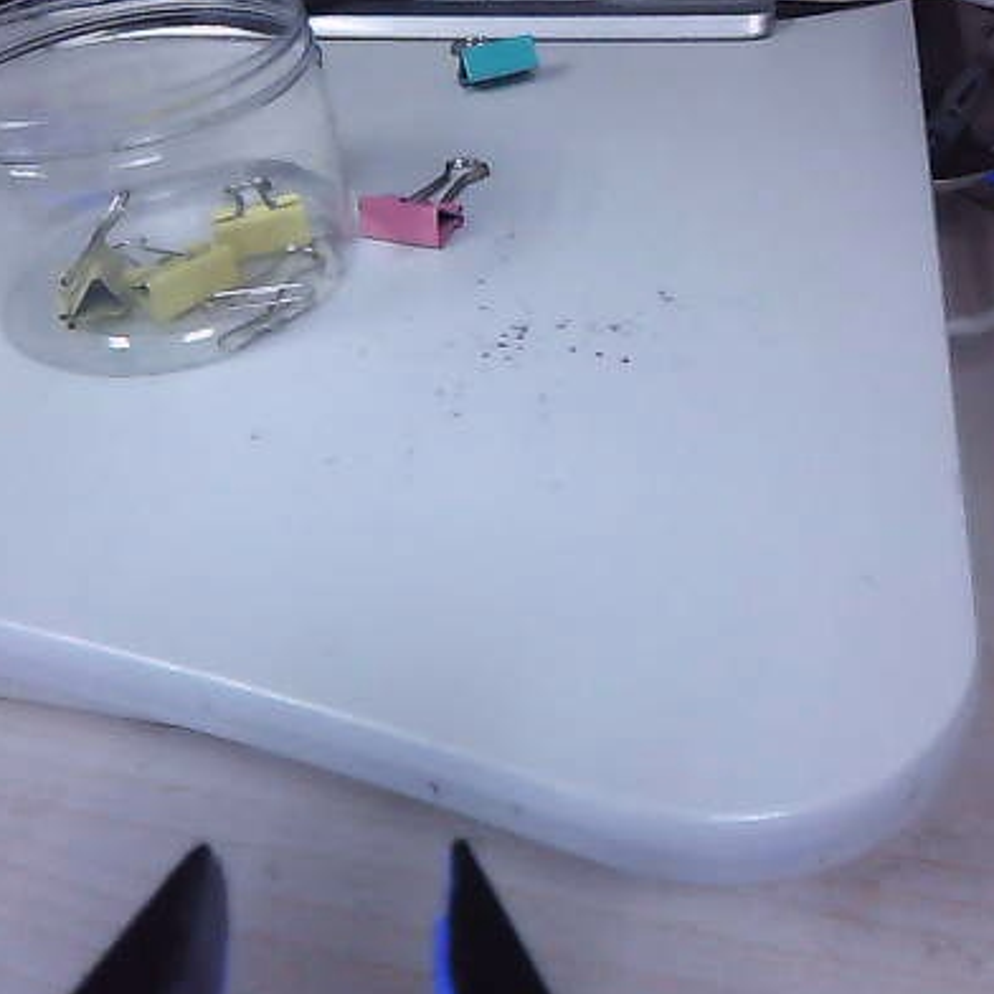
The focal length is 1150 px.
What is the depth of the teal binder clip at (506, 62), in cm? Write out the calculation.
Real span ≈ 2.9 cm
Opposite edges: (458, 65), (539, 60)
Apparent span = √((539 − 458)² + (65 − 60)²) = 81 px
Distance = focal length × real span ÷ apparent span = 1150 × 2.9 ÷ 81 = 41.2 cm
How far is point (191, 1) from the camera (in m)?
0.305
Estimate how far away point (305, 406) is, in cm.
26.9
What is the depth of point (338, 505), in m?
0.241
